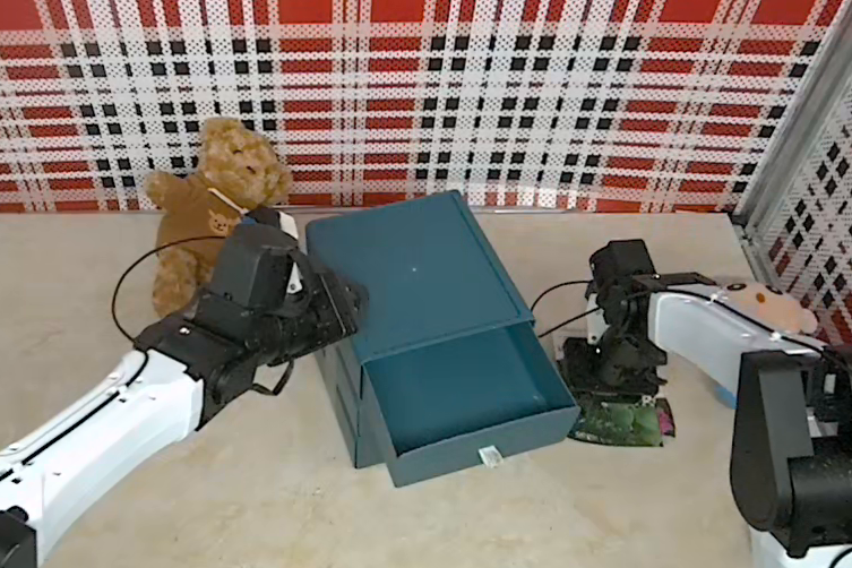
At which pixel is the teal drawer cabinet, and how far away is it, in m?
(447, 359), 0.811 m
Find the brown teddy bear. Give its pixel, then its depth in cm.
(240, 171), 111.7 cm
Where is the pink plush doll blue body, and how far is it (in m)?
(784, 316), 1.043 m
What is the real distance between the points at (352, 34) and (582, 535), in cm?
66.7
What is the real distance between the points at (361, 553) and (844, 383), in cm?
50.8
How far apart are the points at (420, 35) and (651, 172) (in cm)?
43.1
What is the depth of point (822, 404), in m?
0.61
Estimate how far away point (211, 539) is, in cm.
92.3
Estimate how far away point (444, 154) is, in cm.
123.2
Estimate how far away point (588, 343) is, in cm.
95.8
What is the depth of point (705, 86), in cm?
111.7
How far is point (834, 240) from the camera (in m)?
1.10
